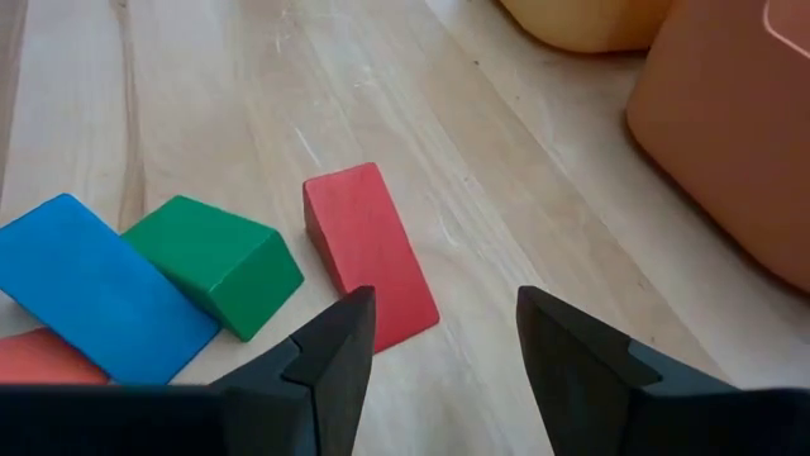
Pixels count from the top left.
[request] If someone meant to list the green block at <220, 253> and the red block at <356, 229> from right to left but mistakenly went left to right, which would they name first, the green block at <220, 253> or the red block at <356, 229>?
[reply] The green block.
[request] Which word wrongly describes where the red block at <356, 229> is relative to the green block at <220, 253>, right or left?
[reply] Left.
